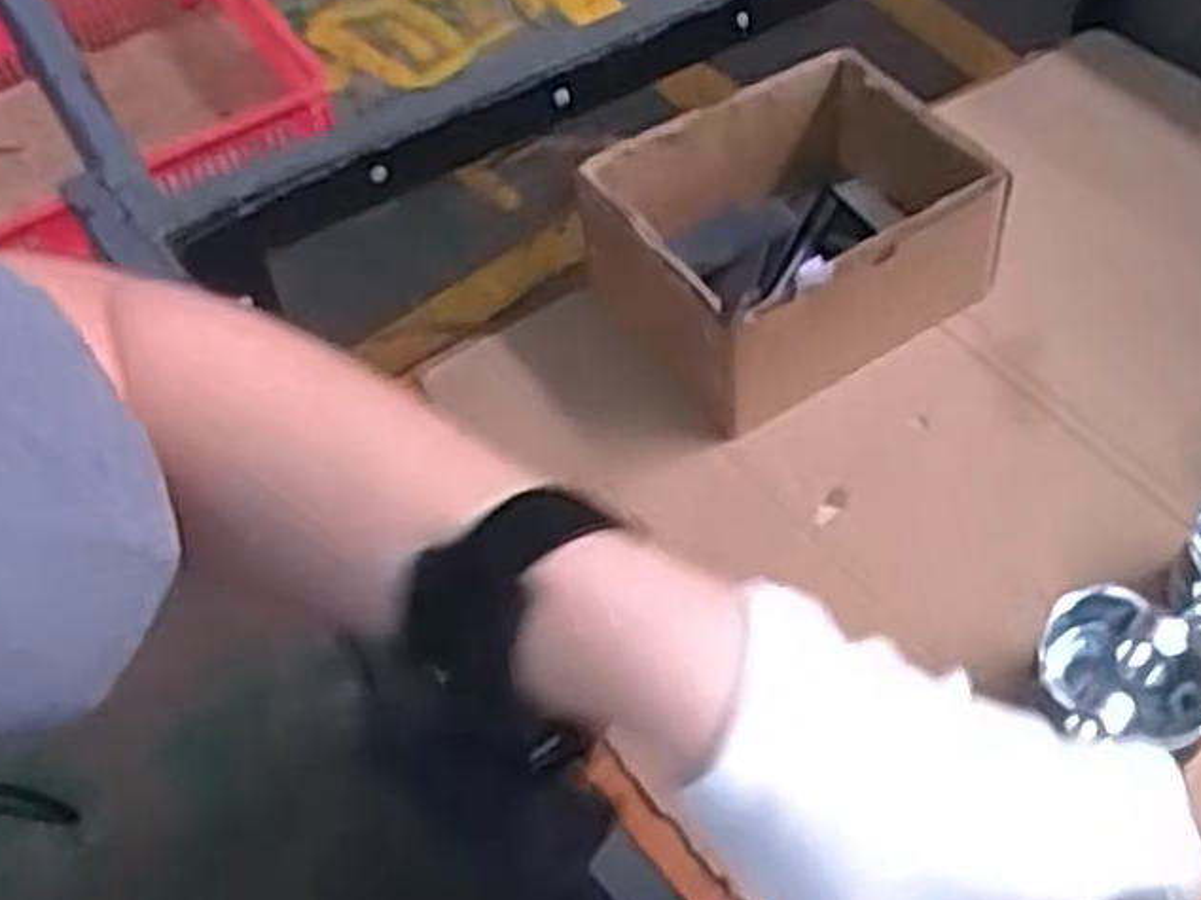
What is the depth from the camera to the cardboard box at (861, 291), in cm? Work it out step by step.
Edges: (619, 327), (963, 133)
Physical size across the line of sight: about 22.9 cm
Size in pixels = sqrt((963 - 619)^2 + (327 - 133)^2) = 395 px
Focal length: about 1350 px
Distance from the camera = focal length * physical size / size in pixels = 1350 * 22.9 / 395 = 78.3 cm
